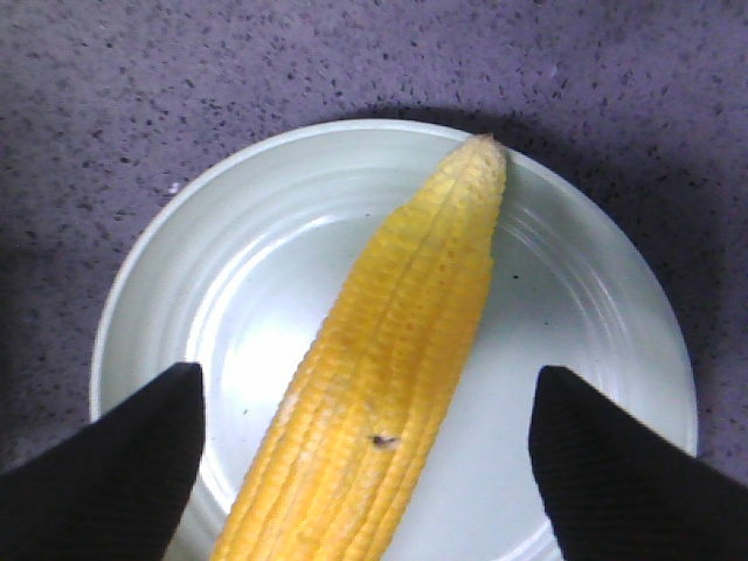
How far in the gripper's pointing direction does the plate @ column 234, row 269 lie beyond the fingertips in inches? 3.5 inches.
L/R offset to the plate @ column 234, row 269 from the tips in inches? Left by 1.9 inches.
